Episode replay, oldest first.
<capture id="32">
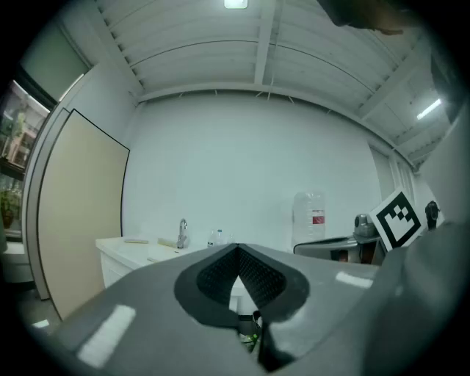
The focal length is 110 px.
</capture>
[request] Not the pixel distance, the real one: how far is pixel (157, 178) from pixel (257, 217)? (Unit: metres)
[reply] 1.074 m
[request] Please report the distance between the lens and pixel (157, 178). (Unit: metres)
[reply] 1.023 m
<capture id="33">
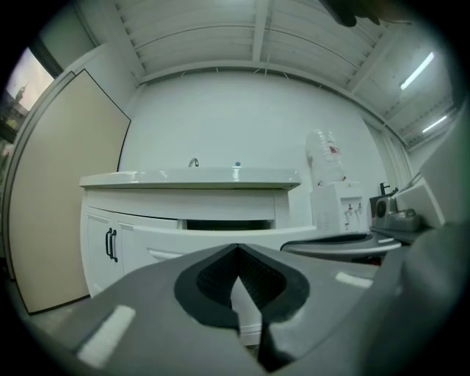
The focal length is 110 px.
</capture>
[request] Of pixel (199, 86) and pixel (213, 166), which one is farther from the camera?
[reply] Pixel (199, 86)
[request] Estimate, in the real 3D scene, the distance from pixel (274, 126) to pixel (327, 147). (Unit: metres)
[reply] 0.527 m
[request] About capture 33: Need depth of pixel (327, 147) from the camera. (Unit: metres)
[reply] 0.649 m
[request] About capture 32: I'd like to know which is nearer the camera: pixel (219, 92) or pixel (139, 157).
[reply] Pixel (139, 157)
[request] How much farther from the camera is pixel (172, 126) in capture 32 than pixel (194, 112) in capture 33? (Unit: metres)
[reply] 0.194 m
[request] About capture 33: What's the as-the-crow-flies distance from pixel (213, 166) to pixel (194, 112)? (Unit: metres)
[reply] 0.693 m
